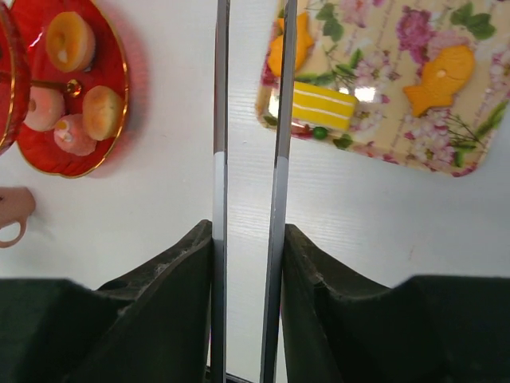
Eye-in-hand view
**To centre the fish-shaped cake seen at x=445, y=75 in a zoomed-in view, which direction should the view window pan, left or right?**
right

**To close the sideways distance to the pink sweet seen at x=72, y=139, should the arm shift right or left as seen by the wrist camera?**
left

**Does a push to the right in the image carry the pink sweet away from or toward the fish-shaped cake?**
toward

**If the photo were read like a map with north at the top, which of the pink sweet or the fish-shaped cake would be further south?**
the pink sweet

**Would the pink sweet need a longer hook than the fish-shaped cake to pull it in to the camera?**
yes

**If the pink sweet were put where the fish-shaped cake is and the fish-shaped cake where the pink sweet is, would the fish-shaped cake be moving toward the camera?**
no

